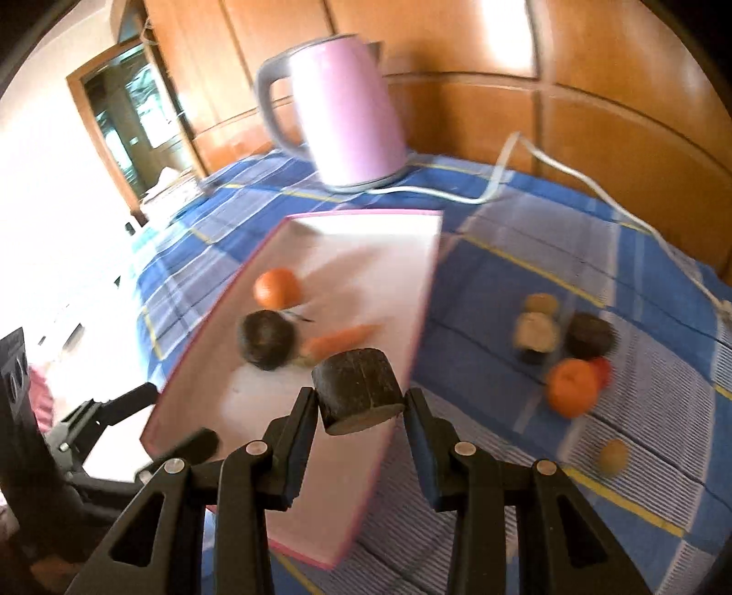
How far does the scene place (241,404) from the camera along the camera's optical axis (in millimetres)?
199

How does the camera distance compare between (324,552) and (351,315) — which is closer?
(324,552)

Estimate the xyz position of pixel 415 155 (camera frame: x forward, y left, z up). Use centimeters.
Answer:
(42.0, -9.6, 28.2)

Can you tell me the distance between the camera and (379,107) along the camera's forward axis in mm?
294

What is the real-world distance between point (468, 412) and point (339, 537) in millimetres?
112

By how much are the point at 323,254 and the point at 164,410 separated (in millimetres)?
222

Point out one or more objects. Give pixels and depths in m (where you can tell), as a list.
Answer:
- pink kettle (339, 110): 0.291 m
- pink-rimmed tray (403, 366)
- dark round fruit (266, 339): 0.203 m
- small carrot (341, 339): 0.199 m

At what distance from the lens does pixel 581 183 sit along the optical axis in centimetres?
28.1

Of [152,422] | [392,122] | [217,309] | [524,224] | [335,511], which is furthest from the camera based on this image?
[392,122]

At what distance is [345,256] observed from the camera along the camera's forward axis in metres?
0.283

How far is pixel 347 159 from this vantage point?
343mm

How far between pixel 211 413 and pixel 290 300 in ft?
0.389

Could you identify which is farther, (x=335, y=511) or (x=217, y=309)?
(x=217, y=309)

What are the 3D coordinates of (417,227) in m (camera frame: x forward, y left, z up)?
(0.269, -0.059, 0.092)

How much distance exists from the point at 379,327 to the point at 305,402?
0.402ft

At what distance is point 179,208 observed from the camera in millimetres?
577

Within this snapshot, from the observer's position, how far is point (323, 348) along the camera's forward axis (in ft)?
0.635

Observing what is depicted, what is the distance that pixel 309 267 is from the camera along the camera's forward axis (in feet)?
0.938
